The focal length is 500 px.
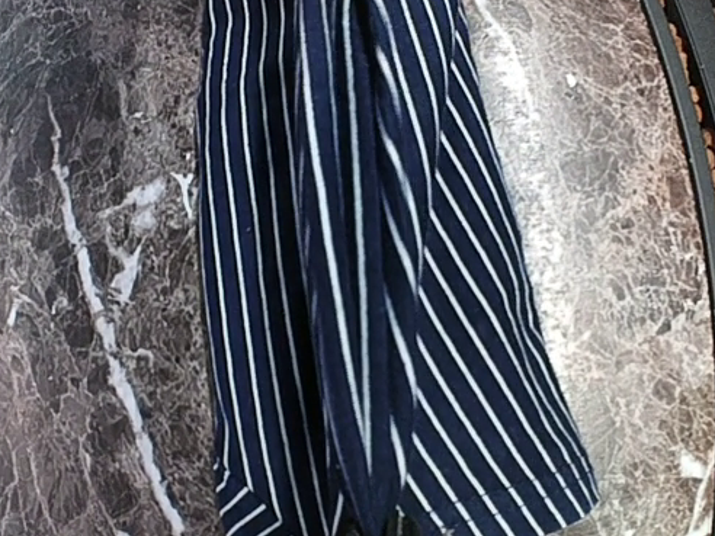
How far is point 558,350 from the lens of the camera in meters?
0.148

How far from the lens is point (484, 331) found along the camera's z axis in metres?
0.145

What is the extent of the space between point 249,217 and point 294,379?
5.2 centimetres

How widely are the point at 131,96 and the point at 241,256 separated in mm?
79

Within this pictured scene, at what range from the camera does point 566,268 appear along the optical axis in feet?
0.495

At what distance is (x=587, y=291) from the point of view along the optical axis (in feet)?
0.491

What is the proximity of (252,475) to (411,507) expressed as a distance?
0.169ft

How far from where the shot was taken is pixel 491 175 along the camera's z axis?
15.2cm

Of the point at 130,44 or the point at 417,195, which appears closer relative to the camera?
the point at 417,195

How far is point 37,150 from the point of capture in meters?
0.167

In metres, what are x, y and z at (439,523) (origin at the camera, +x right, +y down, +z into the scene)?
(0.026, 0.081, 0.142)

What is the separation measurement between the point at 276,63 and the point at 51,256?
10.8 centimetres

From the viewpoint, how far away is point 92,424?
0.506 ft

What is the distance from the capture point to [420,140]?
0.140 meters

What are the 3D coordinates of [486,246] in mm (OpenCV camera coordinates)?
(39, -7, 148)

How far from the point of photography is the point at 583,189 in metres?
0.153

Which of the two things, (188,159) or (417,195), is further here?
(188,159)

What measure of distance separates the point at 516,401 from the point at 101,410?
0.458 ft

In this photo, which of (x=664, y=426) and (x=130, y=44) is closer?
(x=664, y=426)

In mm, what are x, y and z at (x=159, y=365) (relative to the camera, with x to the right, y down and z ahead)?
(-66, 32, 155)
